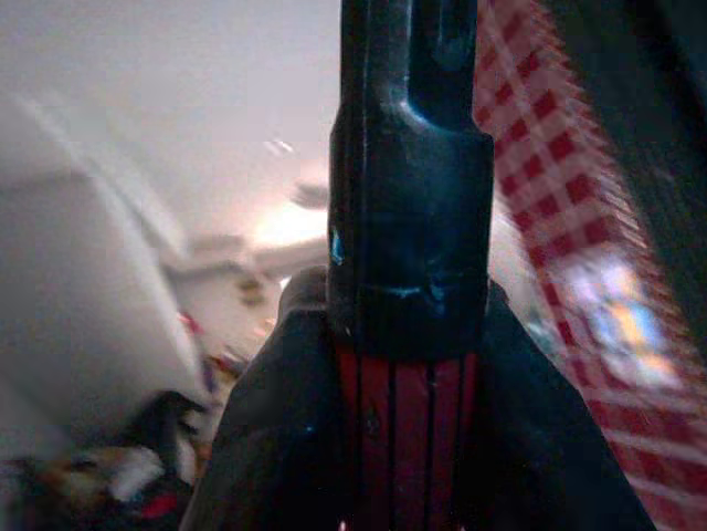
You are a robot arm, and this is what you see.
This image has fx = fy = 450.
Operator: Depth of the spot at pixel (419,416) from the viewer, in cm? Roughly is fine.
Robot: 6
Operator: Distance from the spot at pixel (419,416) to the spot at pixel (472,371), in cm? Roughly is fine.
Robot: 1
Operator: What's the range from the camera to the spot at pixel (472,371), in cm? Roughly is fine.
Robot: 6
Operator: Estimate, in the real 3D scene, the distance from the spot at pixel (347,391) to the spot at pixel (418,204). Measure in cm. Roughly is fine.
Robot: 3
